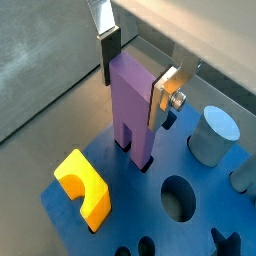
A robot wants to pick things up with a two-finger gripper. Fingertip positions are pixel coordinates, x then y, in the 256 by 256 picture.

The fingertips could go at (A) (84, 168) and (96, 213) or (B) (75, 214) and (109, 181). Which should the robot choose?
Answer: B

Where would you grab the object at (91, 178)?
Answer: [[75, 209], [103, 172]]

